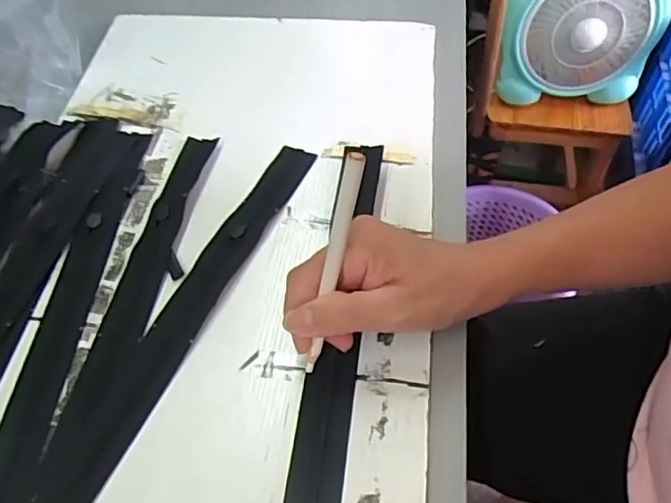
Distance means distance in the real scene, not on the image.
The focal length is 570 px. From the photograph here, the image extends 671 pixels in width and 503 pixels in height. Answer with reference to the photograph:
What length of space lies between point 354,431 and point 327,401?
0.025m

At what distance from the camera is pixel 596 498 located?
1.405 ft

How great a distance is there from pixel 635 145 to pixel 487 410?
2.839ft

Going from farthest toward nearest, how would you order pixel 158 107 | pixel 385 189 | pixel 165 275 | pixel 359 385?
pixel 158 107
pixel 385 189
pixel 165 275
pixel 359 385

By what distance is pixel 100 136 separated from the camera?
1.514ft

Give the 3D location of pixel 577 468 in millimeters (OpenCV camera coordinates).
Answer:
(186, 167, 435)

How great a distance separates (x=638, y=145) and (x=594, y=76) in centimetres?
29.0

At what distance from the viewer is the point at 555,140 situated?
0.919m

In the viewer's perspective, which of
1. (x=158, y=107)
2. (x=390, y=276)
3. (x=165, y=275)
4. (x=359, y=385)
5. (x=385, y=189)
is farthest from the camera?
(x=158, y=107)

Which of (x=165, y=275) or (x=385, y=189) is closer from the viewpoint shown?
(x=165, y=275)

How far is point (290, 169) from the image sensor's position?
1.441 feet

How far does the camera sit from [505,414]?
0.457 meters

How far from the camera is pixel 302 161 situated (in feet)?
1.463

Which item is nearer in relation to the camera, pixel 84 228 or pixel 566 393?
pixel 84 228

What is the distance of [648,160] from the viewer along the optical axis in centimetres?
103.3

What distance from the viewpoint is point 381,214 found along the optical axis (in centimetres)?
41.7

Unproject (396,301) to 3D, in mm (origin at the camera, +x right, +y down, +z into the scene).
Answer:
(33, 27, 304)

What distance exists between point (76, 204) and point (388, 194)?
229 mm

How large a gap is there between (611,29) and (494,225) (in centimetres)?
36.9

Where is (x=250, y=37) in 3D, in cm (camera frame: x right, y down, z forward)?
(-7.9, -20.1, 53.0)

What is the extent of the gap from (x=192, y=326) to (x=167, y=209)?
9.4 centimetres

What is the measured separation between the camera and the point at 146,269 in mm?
385

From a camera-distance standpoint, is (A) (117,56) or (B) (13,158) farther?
(A) (117,56)
